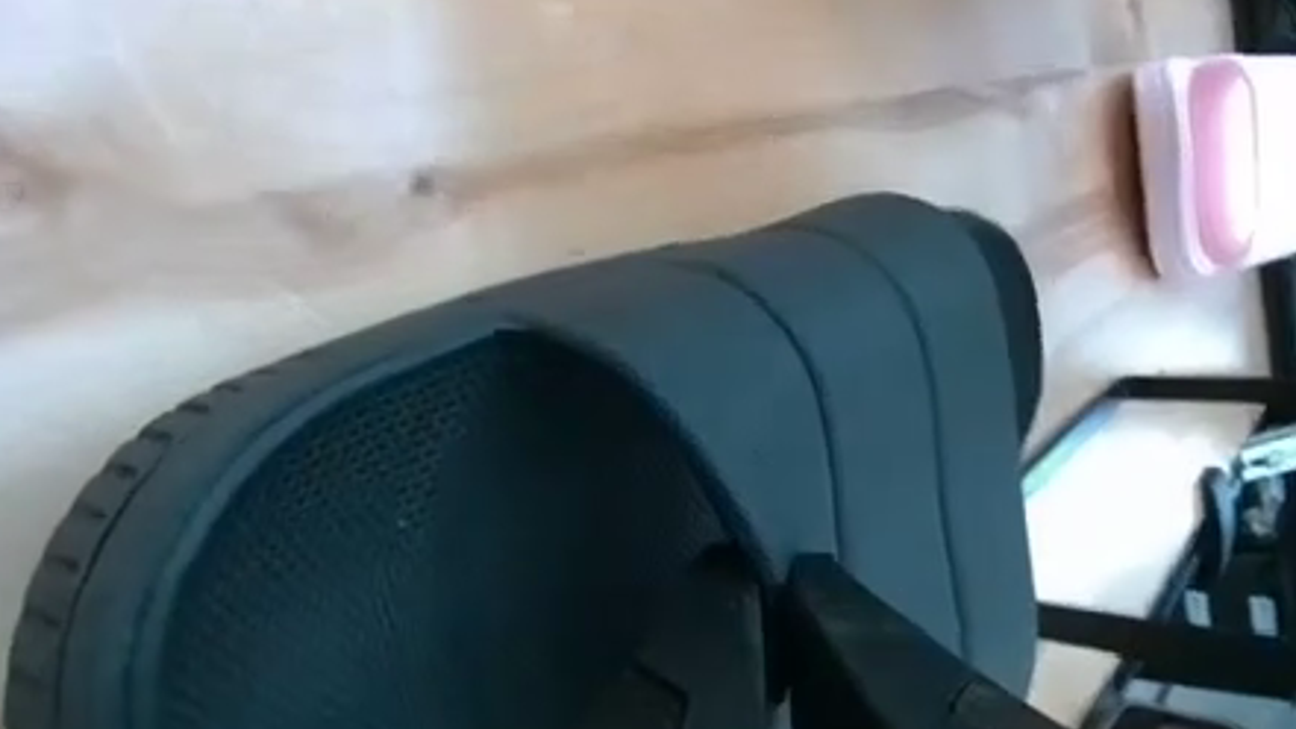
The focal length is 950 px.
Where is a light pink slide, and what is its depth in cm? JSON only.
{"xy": [1238, 113], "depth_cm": 41.6}
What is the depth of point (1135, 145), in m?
0.439
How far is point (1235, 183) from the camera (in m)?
0.419
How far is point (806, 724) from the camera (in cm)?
8.7
